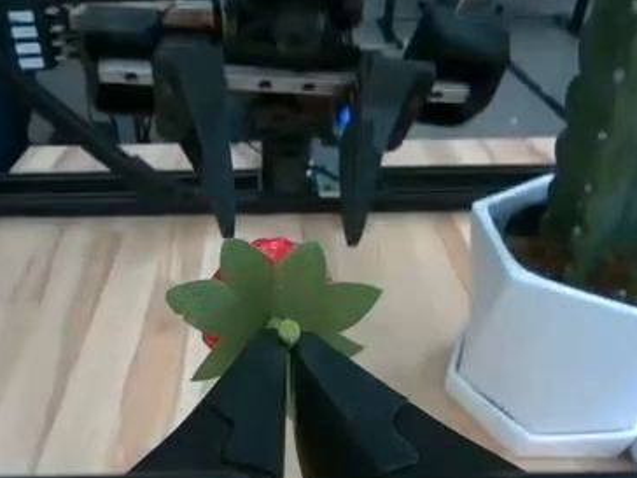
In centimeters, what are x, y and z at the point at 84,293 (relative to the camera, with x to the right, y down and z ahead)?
(-21.5, 5.0, 49.9)

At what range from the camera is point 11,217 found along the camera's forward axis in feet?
1.963

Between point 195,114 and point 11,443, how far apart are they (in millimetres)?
294

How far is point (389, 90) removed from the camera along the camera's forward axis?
0.232 meters

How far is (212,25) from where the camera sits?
0.226m

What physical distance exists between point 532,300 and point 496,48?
0.444 feet

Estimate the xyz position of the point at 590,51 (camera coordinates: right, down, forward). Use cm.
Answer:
(12.5, -8.7, 28.4)

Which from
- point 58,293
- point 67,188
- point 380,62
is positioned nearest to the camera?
point 380,62

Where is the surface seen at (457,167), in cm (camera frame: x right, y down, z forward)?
(15.7, -8.2, 68.1)

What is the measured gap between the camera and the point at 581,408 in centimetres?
35.7

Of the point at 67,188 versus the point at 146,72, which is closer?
the point at 146,72

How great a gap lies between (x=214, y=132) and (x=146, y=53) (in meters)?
0.072

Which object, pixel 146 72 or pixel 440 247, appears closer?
pixel 146 72

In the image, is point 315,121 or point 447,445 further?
point 315,121

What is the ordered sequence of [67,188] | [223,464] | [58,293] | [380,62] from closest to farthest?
[223,464]
[380,62]
[58,293]
[67,188]

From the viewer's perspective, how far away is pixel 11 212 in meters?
0.601

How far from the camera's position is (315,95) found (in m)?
0.264

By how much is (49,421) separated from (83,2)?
143.0 centimetres

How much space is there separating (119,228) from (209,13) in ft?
1.346

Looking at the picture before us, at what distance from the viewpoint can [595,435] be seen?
1.223 ft

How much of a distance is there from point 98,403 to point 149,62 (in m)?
0.263

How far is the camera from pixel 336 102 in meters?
0.269

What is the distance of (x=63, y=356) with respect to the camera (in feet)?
1.423
